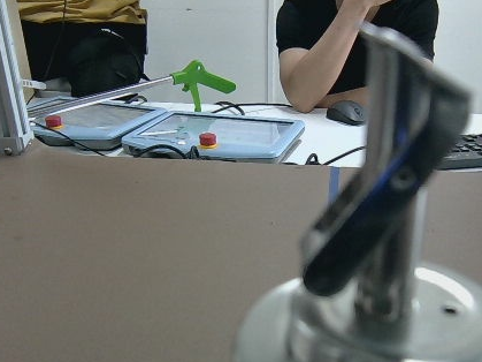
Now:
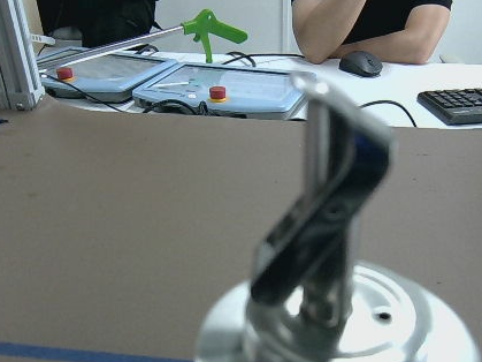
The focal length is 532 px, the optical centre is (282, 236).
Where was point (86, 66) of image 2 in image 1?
[75, 114]
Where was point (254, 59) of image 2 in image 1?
[243, 108]
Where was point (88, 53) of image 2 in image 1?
[76, 102]
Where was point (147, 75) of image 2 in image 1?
[136, 123]
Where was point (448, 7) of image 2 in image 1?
[430, 59]
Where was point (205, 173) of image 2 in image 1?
[198, 215]
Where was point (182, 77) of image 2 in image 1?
[171, 125]
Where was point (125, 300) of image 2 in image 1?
[117, 345]
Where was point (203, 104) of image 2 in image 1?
[194, 149]
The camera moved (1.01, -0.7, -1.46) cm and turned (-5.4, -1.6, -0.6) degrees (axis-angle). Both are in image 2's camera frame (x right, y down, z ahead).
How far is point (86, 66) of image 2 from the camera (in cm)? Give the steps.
Same point in image 1: (75, 114)
Lens distortion: small
Corrected for the turn = (75, 114) rotated by (5.4, 1.6, 0.6) degrees = (88, 59)
Parallax in y = 59 - 66 = -7 px, too small to triangulate
Depth by eye ≈ 108.1 cm
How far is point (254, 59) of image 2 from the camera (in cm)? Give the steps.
Same point in image 1: (243, 108)
Lens distortion: small
Corrected for the turn = (243, 108) rotated by (5.4, 1.6, 0.6) degrees = (259, 53)
Parallax in y = 53 - 59 = -6 px, too small to triangulate
Depth by eye ≈ 123.2 cm
